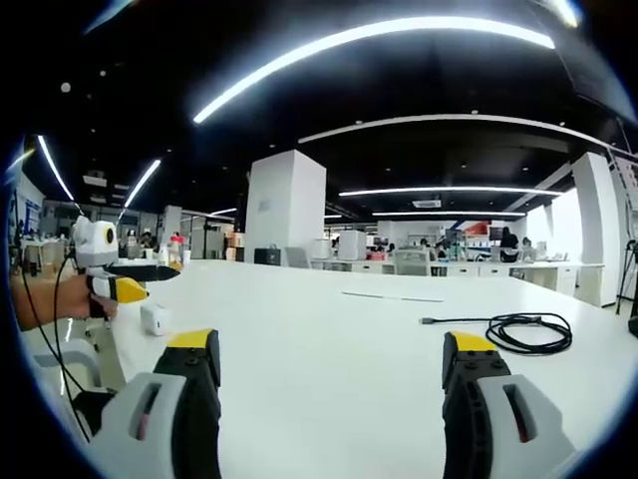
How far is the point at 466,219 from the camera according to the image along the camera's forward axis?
5097 mm

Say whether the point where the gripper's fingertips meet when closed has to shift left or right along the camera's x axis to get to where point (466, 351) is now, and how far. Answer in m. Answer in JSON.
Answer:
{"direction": "right", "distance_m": 0.052}

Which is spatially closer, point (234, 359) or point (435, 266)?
point (234, 359)

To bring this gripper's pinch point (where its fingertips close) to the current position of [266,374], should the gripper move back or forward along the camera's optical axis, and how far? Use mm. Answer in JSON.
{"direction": "forward", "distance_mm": 51}

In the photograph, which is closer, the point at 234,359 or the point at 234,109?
the point at 234,359

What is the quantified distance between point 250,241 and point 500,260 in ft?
13.580

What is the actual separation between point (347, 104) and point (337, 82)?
41.7 cm

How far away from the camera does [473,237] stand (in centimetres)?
509.8

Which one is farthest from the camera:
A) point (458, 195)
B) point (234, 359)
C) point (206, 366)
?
point (458, 195)

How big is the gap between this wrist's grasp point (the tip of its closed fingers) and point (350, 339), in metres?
0.178

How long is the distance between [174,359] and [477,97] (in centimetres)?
308.7

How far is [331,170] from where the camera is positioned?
4.273 meters

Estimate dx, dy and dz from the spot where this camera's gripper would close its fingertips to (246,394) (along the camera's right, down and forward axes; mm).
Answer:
(-86, 77, 11)

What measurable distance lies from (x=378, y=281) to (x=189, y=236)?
20.656 feet

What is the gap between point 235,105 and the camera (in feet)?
7.110

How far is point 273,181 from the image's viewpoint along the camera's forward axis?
3.369 m

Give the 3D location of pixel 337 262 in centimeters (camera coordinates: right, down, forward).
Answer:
(7.8, 25.1, 270.6)

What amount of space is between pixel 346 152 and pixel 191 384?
3.895m

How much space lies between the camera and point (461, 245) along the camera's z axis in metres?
5.079

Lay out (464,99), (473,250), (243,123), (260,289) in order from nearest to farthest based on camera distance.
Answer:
(260,289)
(464,99)
(243,123)
(473,250)

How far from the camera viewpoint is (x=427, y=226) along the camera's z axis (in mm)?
5160

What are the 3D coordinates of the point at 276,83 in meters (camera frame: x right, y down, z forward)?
(-0.645, -1.885, 1.889)

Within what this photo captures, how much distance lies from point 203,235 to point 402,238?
542.5cm

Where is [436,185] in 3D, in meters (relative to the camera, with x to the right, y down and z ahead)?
(2.484, -1.385, 4.431)

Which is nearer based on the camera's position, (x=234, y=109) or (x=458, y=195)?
(x=234, y=109)

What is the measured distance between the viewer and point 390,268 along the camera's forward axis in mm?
2521

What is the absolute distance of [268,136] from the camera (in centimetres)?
299.0
